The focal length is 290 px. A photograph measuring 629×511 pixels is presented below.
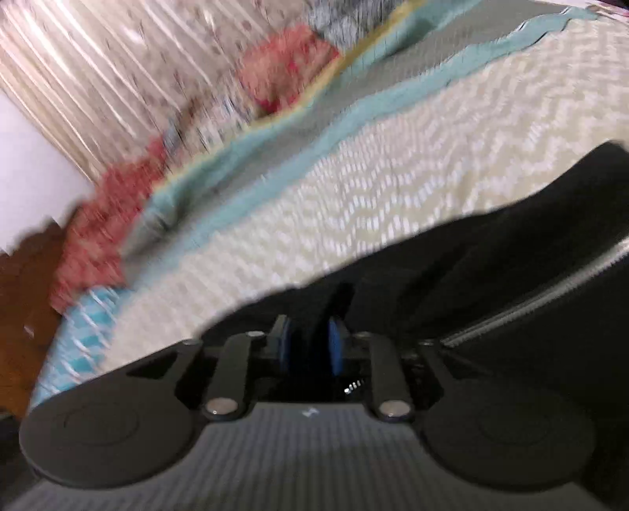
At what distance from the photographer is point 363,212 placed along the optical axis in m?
0.260

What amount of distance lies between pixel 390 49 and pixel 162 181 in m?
0.728

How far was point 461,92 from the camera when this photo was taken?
0.268 meters

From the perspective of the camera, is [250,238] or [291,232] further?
[250,238]

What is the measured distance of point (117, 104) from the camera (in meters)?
1.127

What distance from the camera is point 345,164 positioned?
0.337m

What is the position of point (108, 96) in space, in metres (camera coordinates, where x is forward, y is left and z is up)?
(1.081, 1.028, 0.814)

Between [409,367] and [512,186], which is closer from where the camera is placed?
[409,367]

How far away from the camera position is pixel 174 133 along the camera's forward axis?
0.920 meters

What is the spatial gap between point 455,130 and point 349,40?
477 millimetres

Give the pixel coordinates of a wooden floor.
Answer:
(24, 299)

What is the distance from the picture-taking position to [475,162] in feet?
0.654

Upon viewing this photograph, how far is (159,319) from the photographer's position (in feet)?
1.447

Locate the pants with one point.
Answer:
(491, 256)

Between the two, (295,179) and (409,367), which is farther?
(295,179)

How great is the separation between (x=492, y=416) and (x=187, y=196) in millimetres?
843

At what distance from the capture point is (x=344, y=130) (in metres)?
0.390

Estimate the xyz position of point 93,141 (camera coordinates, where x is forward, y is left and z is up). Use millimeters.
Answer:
(1232, 1209, 634)

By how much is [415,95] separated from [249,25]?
43.53 inches
